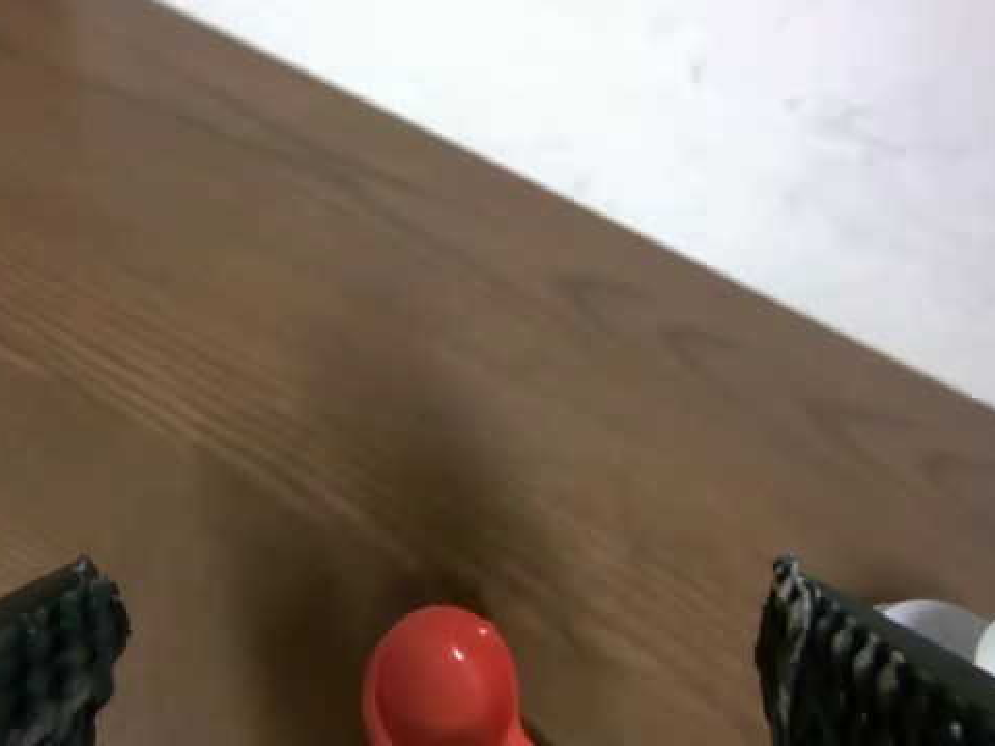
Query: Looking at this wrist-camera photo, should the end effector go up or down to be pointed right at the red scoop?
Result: down
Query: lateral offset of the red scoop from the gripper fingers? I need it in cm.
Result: 0.4 cm to the left
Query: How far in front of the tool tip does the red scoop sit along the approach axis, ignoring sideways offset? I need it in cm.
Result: around 13.1 cm
